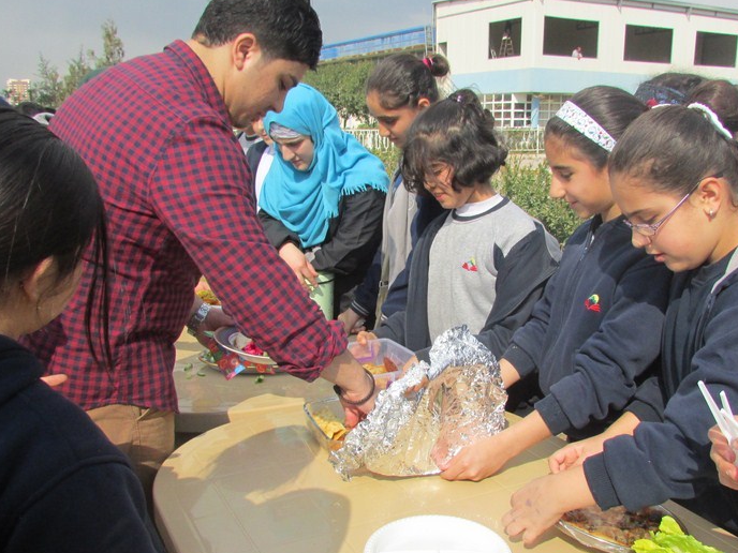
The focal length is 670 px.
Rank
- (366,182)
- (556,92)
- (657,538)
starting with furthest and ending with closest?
1. (556,92)
2. (366,182)
3. (657,538)

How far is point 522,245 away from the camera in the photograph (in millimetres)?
2569

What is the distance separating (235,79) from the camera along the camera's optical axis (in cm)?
211

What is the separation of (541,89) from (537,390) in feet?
104

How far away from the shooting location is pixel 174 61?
201 cm

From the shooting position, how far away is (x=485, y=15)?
109 ft

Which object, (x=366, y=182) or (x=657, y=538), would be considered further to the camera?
(x=366, y=182)

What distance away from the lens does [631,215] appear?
1695 millimetres

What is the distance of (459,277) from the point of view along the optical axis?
2731 mm

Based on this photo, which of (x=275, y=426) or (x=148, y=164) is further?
(x=275, y=426)

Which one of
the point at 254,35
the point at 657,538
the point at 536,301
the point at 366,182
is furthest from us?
the point at 366,182

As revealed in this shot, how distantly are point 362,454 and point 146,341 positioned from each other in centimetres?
69

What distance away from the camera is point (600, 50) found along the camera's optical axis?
33389mm

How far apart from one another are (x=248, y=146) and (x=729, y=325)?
400 centimetres

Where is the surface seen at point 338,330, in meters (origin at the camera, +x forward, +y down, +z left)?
(1.92, 0.15, 0.08)

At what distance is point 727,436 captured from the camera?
1.21 m

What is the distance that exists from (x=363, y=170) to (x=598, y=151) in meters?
1.90

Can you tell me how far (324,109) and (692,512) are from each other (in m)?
2.82

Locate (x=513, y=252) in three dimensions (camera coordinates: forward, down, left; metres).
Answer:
(2.57, -0.09, -0.56)

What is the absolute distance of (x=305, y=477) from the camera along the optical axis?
6.15ft

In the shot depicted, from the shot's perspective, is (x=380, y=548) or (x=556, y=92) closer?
(x=380, y=548)

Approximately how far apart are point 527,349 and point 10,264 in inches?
68.5

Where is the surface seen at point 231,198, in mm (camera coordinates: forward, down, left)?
(1740, -197, 348)
